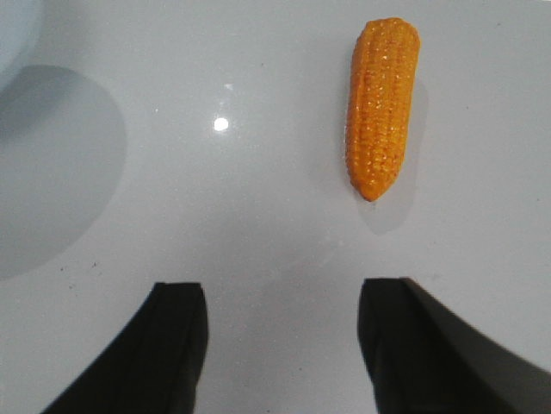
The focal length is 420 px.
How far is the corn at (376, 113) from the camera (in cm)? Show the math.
Real span ≈ 12.9 cm
Endpoints: (365, 198), (390, 18)
Apparent span = √((390 − 365)² + (198 − 18)²) = 182 px
Distance = focal length × real span / apparent span = 420 × 12.9 / 182 = 29.8 cm
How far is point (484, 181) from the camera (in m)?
0.295
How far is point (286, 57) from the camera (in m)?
0.348
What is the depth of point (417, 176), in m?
0.300
